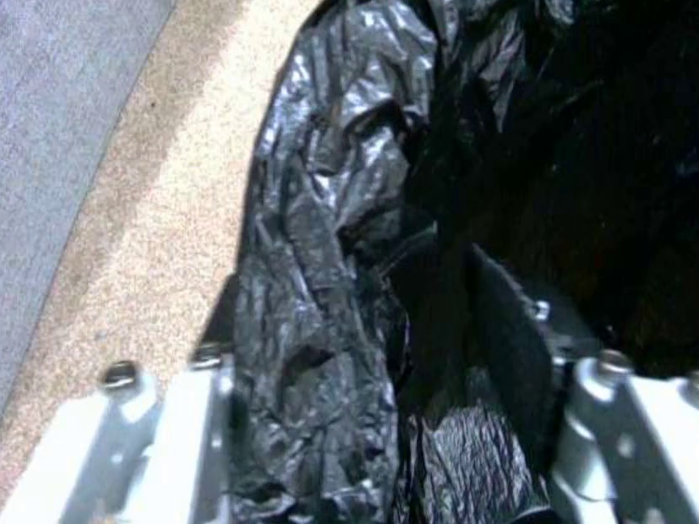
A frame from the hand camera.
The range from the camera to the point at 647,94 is 18.3 cm.
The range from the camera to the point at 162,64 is 38.1 cm.
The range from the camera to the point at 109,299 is 33.8 cm.
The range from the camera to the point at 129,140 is 36.5 cm.
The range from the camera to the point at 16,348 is 31.2 cm.
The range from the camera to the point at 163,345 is 33.1 cm.
